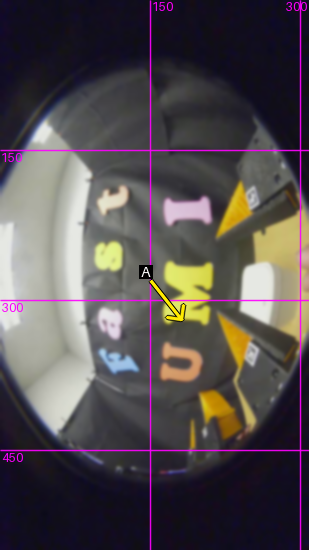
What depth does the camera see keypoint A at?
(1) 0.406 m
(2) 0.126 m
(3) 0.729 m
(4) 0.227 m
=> (3)
